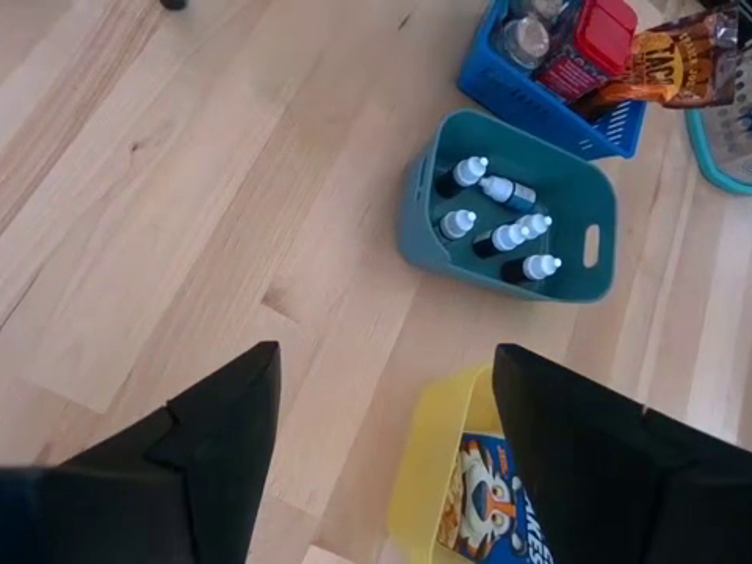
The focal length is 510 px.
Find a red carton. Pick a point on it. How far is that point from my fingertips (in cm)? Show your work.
Where the fingertips would meet: pixel (394, 367), depth ~ 10.9 cm
Red carton: pixel (586, 61), depth ~ 36.2 cm
Ahead = object depth - fingertip depth = 36.2 - 10.9 = 25.3 cm
Right of the fingertips ~ 16.2 cm
Down from the fingertips ~ -17.4 cm
Straight-line distance = sqrt(ahead**2 + right**2 + down**2) = sqrt(25.3**2 + 16.2**2 + (-17.4)**2) = 34.7 cm
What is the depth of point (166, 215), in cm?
30.8
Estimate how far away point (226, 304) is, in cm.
31.2
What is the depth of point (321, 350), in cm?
33.0
